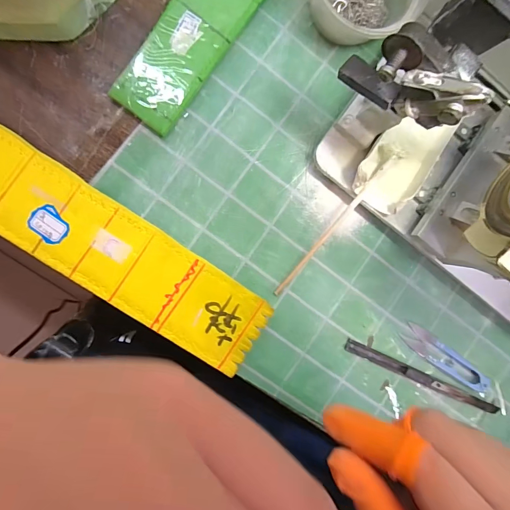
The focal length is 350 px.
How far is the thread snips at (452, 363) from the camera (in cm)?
34.0
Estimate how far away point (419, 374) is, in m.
0.33
